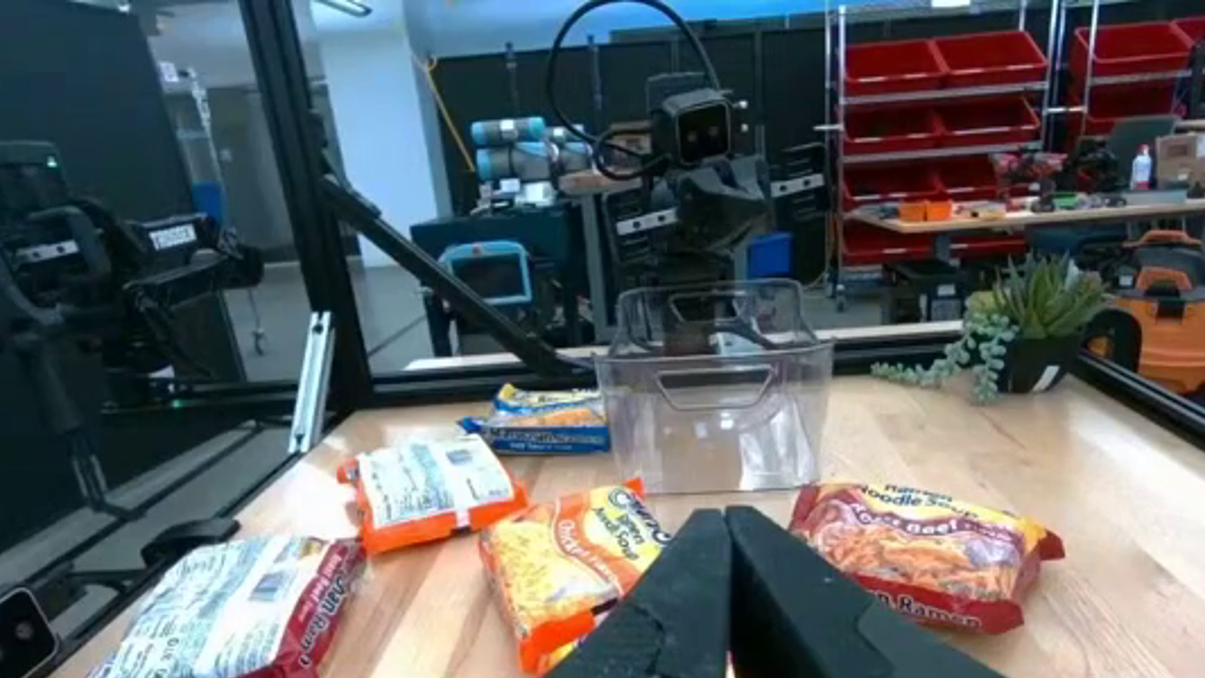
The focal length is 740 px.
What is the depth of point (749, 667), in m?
0.087
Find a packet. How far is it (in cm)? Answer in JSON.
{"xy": [943, 554], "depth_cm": 35.6}
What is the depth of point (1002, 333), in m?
0.624
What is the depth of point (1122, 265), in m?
2.699
